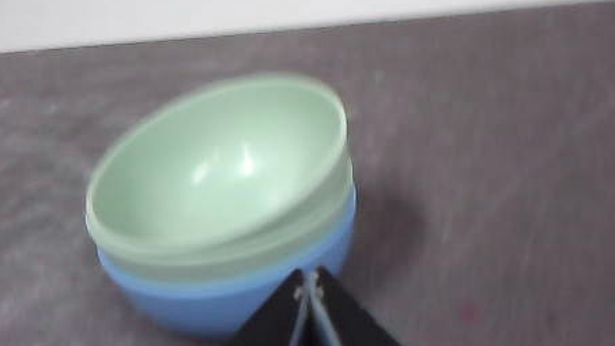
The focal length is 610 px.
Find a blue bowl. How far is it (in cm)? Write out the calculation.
Pixel: (210, 309)
Edges: (129, 300), (347, 250)
Span in the image = sqrt((347 - 129)^2 + (300 - 250)^2) = 224 px
Physical span ≈ 10.6 cm
Distance = focal length * physical span / span in the image = 610 * 10.6 / 224 = 28.9 cm
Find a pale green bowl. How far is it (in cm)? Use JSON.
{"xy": [242, 160], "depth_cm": 36.6}
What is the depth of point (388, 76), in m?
0.586
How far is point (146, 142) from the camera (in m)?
0.347
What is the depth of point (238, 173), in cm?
36.7
